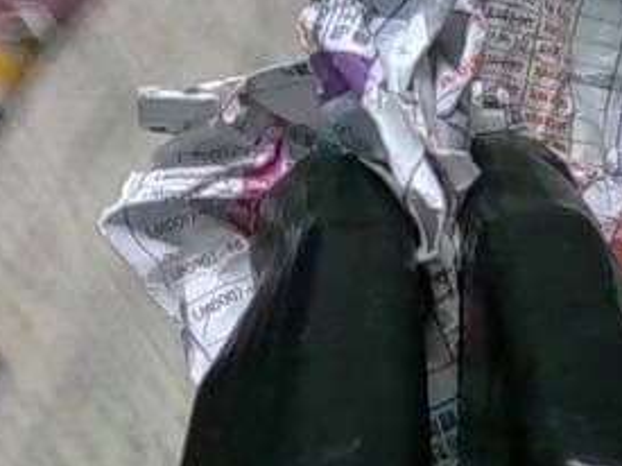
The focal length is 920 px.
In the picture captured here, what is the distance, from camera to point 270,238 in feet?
0.263

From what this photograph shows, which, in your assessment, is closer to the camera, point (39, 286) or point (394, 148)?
point (394, 148)

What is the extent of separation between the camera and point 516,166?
82mm

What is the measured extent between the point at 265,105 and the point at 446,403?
0.041m

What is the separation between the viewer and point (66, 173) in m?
0.578

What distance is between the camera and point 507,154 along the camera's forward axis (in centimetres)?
8.6

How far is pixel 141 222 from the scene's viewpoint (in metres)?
0.112

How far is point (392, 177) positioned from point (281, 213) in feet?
0.034

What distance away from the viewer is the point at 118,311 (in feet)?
1.682

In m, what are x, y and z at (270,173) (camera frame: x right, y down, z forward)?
(-0.005, -0.007, 0.106)

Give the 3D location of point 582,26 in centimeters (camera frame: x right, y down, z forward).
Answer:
(3.5, -2.7, 11.7)

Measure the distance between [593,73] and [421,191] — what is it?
0.164 ft

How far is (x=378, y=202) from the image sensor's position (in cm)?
7.6

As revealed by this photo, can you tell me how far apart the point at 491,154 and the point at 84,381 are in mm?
427

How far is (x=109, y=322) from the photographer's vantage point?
50.8cm

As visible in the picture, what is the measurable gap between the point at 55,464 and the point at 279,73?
0.393 metres

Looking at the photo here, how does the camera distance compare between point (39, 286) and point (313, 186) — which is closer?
point (313, 186)

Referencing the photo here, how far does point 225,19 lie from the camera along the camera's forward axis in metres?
0.690

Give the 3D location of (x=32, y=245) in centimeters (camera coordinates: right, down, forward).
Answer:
(-15.9, 0.6, 53.9)
